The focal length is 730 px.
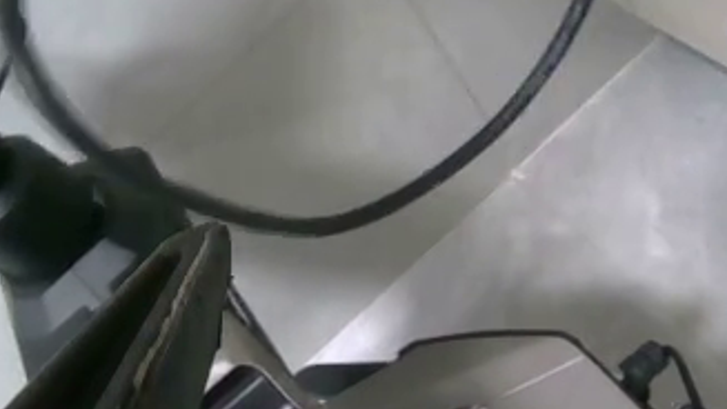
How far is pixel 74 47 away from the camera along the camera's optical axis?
64.1cm

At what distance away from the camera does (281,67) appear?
0.731m

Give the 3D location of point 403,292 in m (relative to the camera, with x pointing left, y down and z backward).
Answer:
(-0.055, 0.117, -0.975)

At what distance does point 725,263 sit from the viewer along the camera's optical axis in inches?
29.70

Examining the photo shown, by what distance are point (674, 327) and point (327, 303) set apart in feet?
1.410

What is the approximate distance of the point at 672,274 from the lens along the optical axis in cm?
78.2

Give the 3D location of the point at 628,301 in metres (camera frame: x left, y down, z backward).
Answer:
(-0.299, 0.109, -0.795)

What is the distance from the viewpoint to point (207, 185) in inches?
30.70

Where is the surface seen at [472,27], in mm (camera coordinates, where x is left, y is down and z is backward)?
(-120, -191, -803)

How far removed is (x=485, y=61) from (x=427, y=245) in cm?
26.4

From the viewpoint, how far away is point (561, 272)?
0.859m

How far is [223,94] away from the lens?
72.1cm

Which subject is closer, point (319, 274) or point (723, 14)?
point (723, 14)

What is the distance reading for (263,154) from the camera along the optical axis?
0.778 metres

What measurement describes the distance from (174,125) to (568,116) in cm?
50.1

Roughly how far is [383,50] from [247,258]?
28.5cm

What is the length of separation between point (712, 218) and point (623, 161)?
13.8 centimetres

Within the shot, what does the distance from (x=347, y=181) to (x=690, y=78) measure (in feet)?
1.461

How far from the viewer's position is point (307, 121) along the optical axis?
0.780 meters
